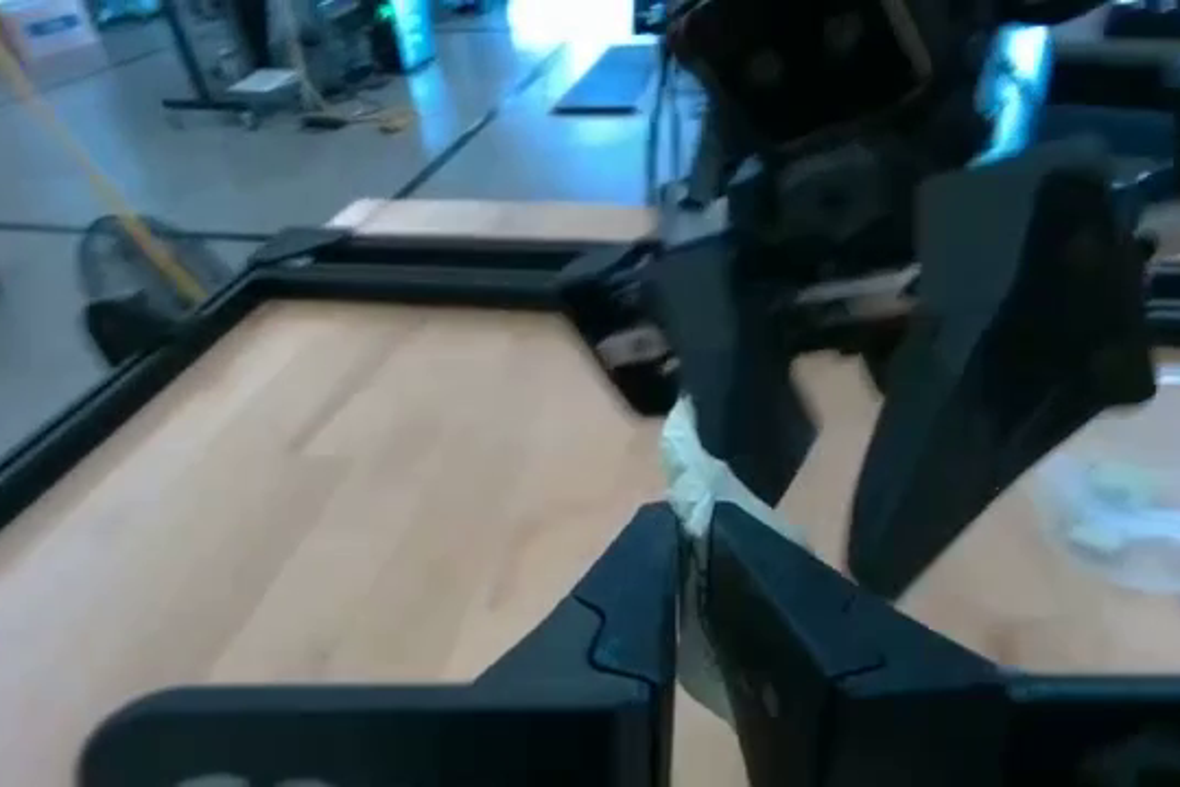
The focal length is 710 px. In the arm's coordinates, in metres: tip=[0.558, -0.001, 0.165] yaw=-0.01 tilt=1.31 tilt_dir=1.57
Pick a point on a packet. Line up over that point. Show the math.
Packet: at (691, 468)
Where the gripper would land: below the picture
Offset right in the picture: about 0.003 m
Offset up in the picture: about 0.016 m
Picture right, in the arm's axes = (cos(yaw), sin(yaw)) = (cos(-0.01), sin(-0.01)) = (1.000, -0.010)
Picture up, in the arm's axes = (-sin(yaw), cos(yaw)) = (0.010, 1.000)
Move = offset right * picture right + offset up * picture up = 0.003 * (1.000, -0.010) + 0.016 * (0.010, 1.000) = (0.003, 0.016) m
New position = tip + move = (0.558, -0.001) + (0.003, 0.016) = (0.561, 0.015) m
Distance to move = sqrt(0.003^2 + 0.016^2) = 0.016 m
Already lined up (within 0.02 m)? 0.016 < 0.02, so yes
